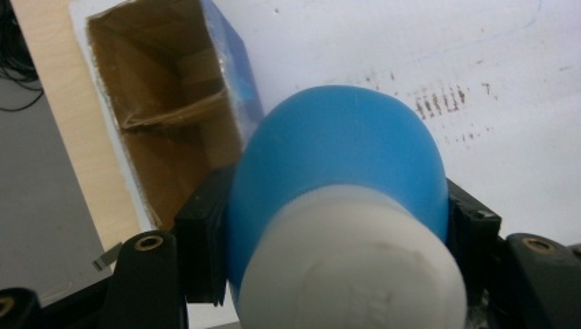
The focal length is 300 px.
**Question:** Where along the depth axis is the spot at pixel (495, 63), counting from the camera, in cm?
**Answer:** around 38.2 cm

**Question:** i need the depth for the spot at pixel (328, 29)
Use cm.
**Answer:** around 38.7 cm

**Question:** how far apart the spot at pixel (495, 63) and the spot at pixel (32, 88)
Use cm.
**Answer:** around 143.9 cm

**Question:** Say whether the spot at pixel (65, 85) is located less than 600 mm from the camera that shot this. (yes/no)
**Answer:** yes

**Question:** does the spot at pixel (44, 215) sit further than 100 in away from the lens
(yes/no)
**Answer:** no

